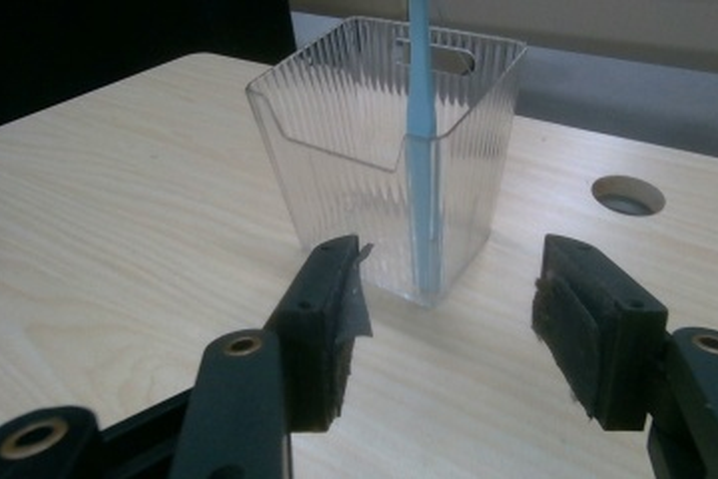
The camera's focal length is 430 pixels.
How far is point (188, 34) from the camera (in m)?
1.19
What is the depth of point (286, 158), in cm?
21.5
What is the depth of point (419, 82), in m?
0.15
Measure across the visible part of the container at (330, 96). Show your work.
Real size ≈ 12.4 cm
Edges: (261, 135), (499, 178)
Size in the image = √((499 - 261)² + (178 - 135)²) = 242 px
